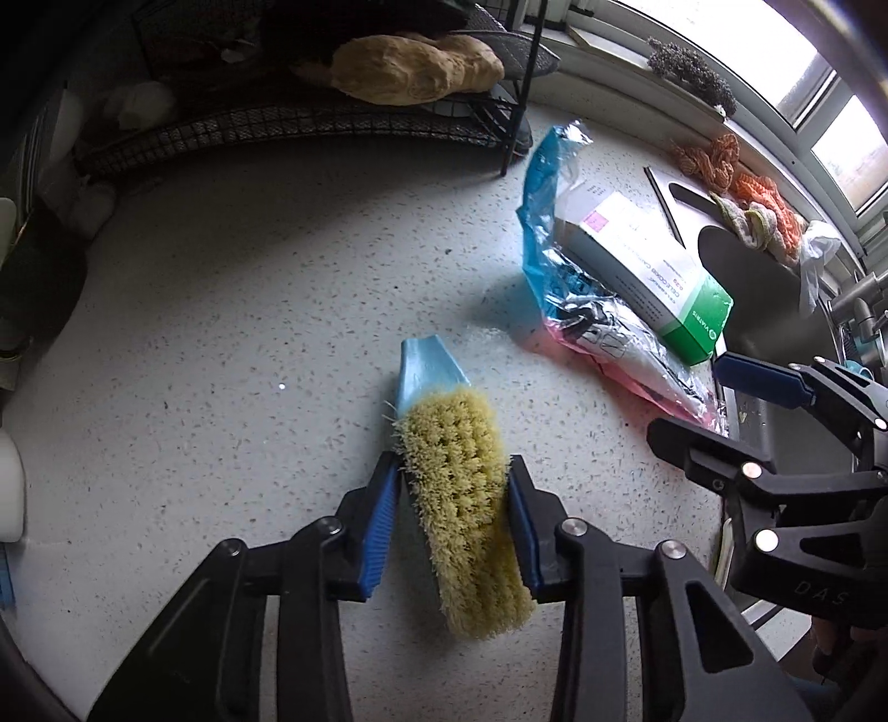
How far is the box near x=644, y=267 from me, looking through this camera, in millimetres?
It's about 155 millimetres away.
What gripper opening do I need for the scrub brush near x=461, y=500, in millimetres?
Around 28 millimetres, I'd say.
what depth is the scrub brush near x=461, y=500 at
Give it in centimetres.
The depth is 8.9 centimetres.
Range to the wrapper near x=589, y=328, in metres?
Looks like 0.148 metres.
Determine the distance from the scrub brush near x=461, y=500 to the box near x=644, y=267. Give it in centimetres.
~15.4 centimetres
